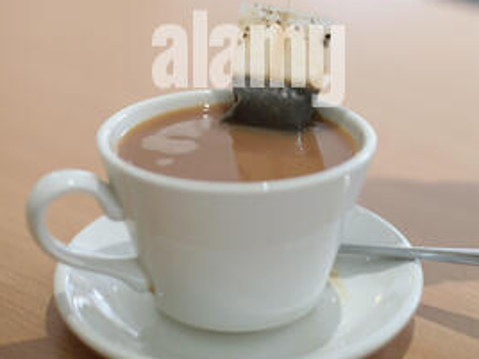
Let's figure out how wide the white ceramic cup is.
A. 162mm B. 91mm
B. 91mm
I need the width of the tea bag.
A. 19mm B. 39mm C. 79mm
B. 39mm
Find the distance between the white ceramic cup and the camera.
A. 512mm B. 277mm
A. 512mm
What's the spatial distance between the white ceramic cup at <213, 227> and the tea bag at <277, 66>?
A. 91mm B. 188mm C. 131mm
A. 91mm
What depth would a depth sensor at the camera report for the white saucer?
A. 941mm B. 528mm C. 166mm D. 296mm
B. 528mm
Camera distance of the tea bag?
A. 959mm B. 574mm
B. 574mm
